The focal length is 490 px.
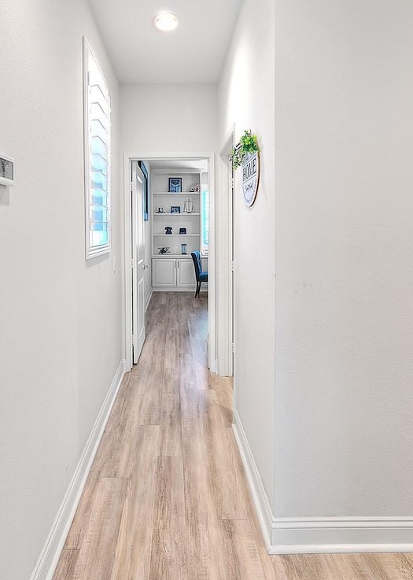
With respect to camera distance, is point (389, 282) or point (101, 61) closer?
point (389, 282)

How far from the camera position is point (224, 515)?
2259 mm

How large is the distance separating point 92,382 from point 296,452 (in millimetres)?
1388

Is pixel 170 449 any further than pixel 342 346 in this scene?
Yes

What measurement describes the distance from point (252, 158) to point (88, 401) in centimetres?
160

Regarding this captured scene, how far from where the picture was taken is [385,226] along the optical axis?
1951 mm

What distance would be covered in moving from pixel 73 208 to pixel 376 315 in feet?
4.91

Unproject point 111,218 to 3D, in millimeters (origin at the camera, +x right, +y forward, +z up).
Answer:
(-733, 3781, 551)

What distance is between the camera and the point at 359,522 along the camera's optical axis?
199 cm

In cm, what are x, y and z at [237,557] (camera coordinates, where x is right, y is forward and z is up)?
(13, 195, -107)

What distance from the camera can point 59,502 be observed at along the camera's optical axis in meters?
2.04

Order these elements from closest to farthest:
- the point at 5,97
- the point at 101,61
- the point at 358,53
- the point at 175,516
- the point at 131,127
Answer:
the point at 5,97, the point at 358,53, the point at 175,516, the point at 101,61, the point at 131,127

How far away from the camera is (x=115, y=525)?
2.18 metres

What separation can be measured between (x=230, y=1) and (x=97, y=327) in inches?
82.6

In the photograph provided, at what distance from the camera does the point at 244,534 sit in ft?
6.91

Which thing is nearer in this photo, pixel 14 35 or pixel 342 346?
pixel 14 35

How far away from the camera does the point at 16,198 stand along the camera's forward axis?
1.55 m

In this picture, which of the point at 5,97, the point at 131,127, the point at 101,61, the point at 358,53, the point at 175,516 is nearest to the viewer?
the point at 5,97

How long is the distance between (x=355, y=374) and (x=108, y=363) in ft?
6.92

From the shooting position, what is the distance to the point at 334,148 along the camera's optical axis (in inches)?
75.7

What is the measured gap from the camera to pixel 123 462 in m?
2.82

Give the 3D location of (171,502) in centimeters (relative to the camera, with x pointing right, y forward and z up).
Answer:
(-17, 238, -104)

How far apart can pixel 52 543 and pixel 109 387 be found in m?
1.81
